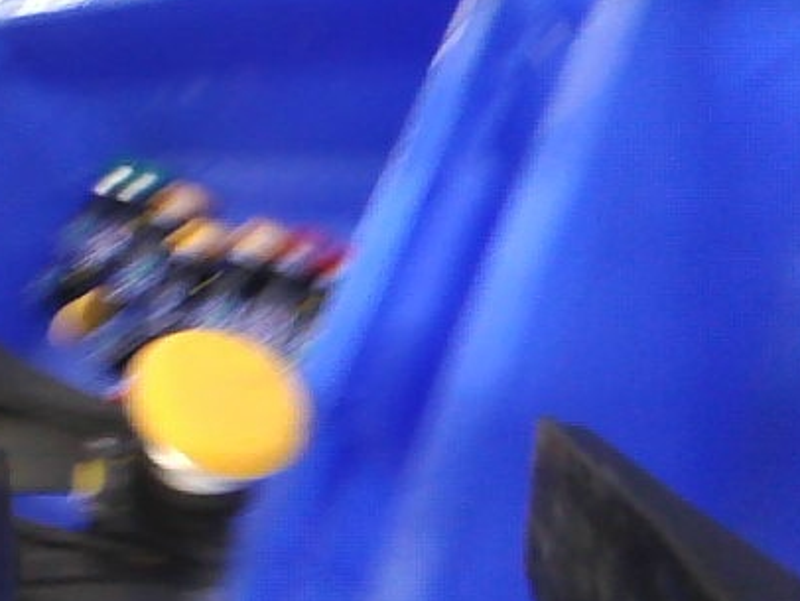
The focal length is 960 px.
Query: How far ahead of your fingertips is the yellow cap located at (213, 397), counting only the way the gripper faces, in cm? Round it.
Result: 8 cm
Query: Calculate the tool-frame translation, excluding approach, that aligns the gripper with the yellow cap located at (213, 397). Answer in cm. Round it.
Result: Left by 1 cm, then down by 3 cm
